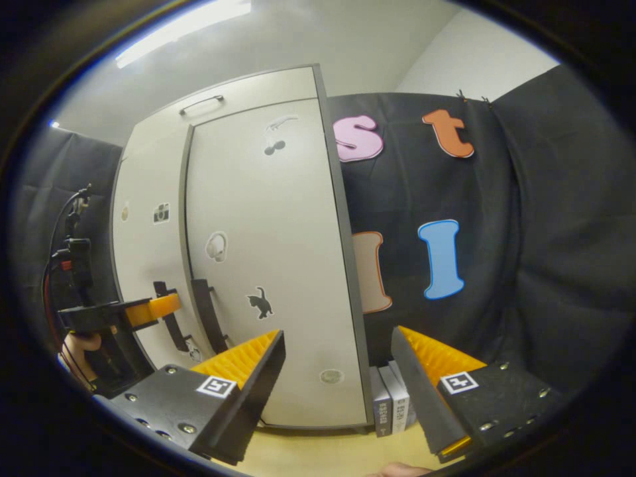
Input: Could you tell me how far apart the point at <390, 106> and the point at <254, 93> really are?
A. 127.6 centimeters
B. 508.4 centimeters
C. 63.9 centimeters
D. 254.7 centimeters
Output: C. 63.9 centimeters
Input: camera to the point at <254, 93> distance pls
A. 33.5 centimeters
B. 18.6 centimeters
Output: A. 33.5 centimeters
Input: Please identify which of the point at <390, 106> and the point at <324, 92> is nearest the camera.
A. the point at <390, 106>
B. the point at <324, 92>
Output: B. the point at <324, 92>
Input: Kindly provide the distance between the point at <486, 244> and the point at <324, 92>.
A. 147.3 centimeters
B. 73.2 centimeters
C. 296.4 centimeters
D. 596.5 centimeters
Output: B. 73.2 centimeters
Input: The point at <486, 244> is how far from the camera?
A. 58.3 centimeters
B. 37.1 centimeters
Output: A. 58.3 centimeters
